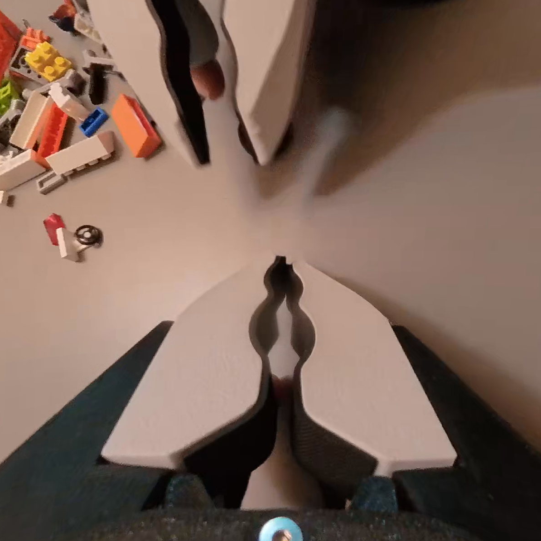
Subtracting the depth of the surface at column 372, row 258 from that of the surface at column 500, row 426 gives -0.080 m.
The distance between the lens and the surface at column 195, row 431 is 0.067 m.
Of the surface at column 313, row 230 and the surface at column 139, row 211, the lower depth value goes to the surface at column 313, row 230.
